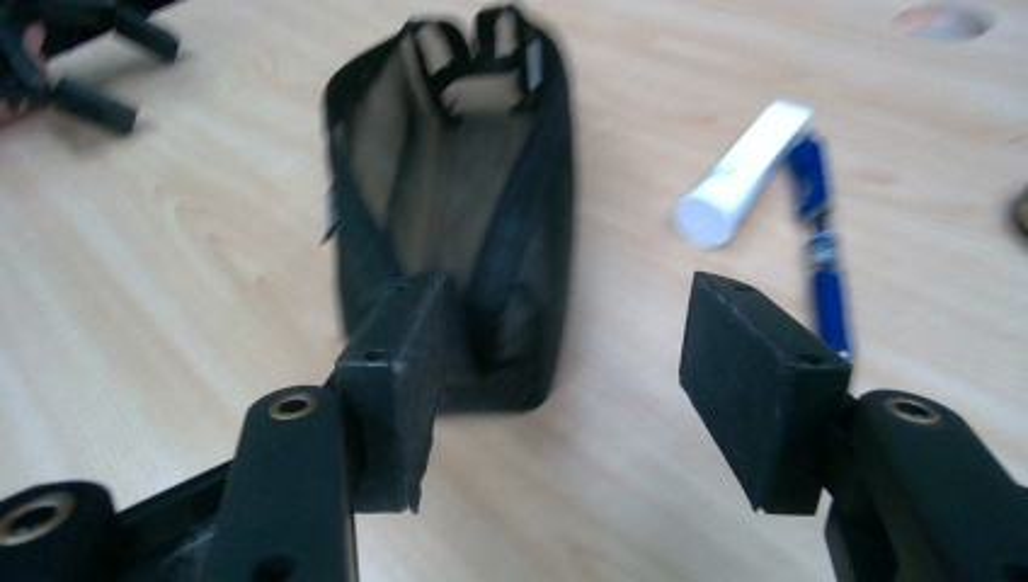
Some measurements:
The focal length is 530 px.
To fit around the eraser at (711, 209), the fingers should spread 22 millimetres.
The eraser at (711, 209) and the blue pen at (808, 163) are 66 millimetres apart.
